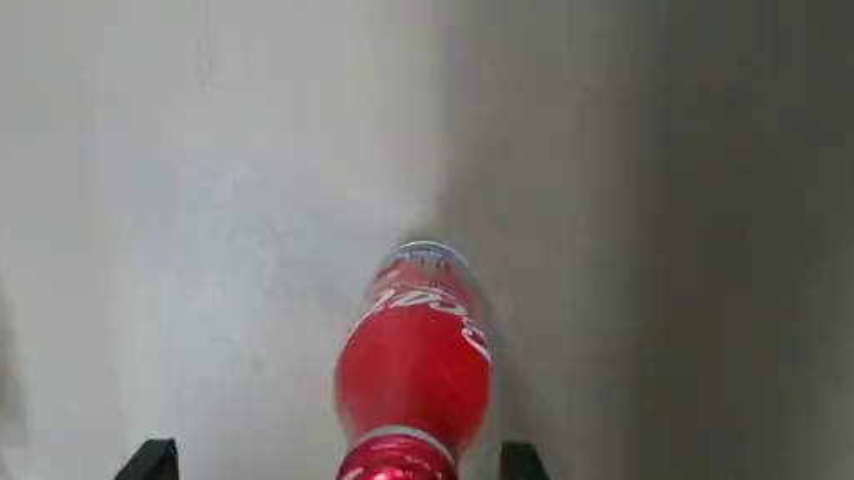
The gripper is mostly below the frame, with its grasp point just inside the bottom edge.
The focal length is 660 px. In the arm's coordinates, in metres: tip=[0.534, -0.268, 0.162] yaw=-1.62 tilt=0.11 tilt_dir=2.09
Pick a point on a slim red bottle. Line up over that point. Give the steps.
Slim red bottle: at (413, 366)
Going straight down, the gripper lands at: (342, 462)
Offset right in the picture ≈ 0.015 m
Offset up in the picture ≈ 0.014 m
Picture right, in the arm's axes = (cos(yaw), sin(yaw)) = (cos(-1.62), sin(-1.62)) = (-0.049, -0.999)
Picture up, in the arm's axes = (-sin(yaw), cos(yaw)) = (0.999, -0.049)
Move = offset right × picture right + offset up × picture up = 0.015 × (-0.049, -0.999) + 0.014 × (0.999, -0.049) = (0.013, -0.016) m
Goal = tip + move = (0.534, -0.268) + (0.013, -0.016) = (0.547, -0.284) m
Distance to move = √(0.013² + (-0.016)²) = 0.021 m
Lined up before the move (within 0.02 m)? 0.021 ≥ 0.02, so no
